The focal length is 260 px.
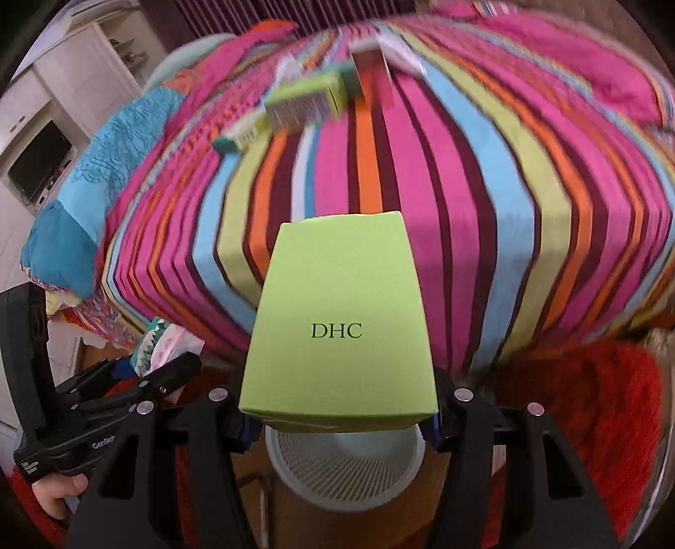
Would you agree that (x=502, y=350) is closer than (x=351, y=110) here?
No

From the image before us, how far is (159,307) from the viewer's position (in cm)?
29.7

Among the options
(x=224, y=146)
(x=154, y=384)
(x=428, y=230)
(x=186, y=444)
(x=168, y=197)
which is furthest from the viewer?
(x=168, y=197)

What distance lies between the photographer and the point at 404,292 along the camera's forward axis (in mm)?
90

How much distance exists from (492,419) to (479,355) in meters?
0.28

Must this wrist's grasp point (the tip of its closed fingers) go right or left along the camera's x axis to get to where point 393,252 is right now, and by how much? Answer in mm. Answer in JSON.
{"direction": "right", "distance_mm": 20}

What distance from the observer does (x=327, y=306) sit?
88mm

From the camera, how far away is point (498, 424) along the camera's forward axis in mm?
63

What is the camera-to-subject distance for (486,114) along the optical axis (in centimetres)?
18.2

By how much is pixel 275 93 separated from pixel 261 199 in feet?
0.48

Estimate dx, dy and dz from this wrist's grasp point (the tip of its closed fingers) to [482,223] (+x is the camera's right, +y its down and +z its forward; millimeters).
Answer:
(93, -74, 22)

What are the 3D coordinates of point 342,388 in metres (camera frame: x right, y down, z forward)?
(0.000, 0.032, 0.071)

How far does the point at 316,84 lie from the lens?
214 millimetres

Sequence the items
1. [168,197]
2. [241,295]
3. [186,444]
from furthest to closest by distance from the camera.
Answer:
[168,197]
[241,295]
[186,444]

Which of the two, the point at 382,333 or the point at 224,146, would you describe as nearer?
the point at 382,333

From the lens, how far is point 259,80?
1.618 ft

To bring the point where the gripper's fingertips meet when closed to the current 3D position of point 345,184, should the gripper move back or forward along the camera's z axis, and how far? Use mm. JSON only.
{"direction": "forward", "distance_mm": 61}

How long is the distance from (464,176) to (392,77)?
0.23m

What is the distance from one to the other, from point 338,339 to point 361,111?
258 mm

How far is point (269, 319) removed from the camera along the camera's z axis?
0.09m

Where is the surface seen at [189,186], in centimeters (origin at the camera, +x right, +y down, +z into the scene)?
(-20.6, -12.5, 29.1)

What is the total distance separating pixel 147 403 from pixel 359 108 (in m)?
0.31

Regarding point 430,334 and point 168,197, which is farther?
point 168,197

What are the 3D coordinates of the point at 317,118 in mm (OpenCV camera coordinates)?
(-26, -173, 240)

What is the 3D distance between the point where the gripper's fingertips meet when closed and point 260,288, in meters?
0.12

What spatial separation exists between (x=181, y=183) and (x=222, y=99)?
16.14 inches

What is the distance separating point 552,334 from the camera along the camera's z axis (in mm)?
231
